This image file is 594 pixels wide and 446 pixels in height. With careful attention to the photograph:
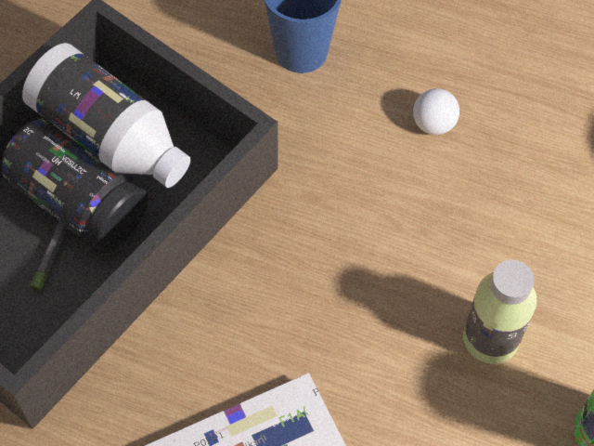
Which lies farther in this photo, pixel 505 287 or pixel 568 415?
pixel 568 415

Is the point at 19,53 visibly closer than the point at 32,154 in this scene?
No

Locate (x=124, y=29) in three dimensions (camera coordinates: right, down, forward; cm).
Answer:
(-14.5, -16.3, 105.4)

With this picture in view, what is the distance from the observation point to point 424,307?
1.020 metres

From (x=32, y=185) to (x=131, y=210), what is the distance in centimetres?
8.2

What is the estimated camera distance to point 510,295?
0.904 m

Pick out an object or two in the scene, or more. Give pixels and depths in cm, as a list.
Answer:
- ball (436, 111): 106.4 cm

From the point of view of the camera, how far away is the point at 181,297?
1.022m

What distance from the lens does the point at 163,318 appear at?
1013mm

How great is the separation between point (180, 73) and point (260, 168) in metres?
0.103

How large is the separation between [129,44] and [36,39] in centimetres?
12.0

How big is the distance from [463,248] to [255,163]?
18.7cm

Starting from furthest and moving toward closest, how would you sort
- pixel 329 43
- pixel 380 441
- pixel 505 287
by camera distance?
pixel 329 43 → pixel 380 441 → pixel 505 287

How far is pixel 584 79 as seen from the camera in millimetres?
1125

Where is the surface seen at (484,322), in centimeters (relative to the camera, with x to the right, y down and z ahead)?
(14.1, 7.5, 94.3)

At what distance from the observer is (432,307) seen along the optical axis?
3.346 ft

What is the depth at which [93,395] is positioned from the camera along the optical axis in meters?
0.982

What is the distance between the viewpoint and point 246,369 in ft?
3.259
